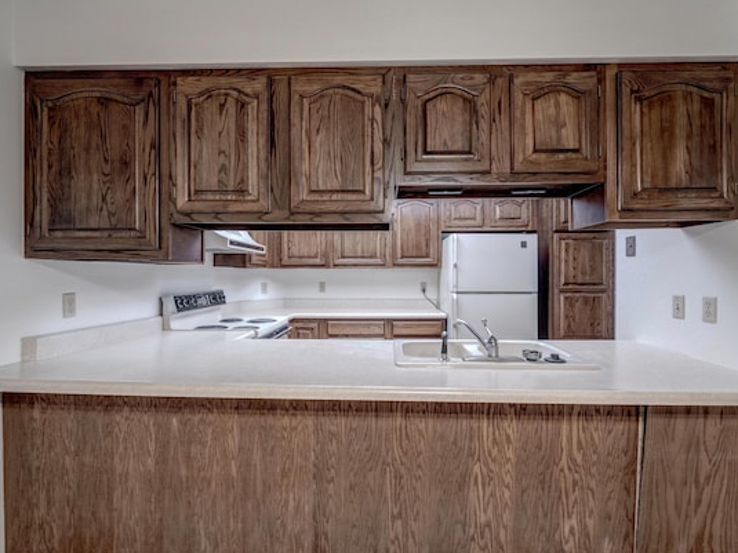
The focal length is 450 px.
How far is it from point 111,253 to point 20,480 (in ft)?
2.93

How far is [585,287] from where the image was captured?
148 inches

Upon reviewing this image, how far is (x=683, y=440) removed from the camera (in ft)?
4.77

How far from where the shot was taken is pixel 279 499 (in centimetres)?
157

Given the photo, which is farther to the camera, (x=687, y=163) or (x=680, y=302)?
(x=680, y=302)

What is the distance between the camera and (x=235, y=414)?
5.22 ft

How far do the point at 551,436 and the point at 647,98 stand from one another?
129cm

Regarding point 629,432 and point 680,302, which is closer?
point 629,432

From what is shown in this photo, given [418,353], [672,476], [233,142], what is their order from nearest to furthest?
[672,476], [233,142], [418,353]

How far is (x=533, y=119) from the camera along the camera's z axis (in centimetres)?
168

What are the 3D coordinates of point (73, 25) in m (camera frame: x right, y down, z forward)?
(-1.14, -0.97, 1.77)

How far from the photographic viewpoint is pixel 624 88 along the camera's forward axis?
5.41 ft

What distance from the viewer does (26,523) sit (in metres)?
1.66

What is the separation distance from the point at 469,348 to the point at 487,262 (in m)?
1.60

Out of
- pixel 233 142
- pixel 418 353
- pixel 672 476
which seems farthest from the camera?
pixel 418 353

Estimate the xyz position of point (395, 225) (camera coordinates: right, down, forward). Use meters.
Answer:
(0.25, -0.48, 4.19)

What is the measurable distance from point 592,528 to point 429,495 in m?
0.56

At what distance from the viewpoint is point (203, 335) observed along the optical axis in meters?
2.52

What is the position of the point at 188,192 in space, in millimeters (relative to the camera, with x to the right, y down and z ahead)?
(-711, -332, 1782)

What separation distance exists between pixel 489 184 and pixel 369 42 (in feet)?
2.33

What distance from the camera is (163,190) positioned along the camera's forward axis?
1783mm

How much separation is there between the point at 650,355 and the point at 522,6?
150cm
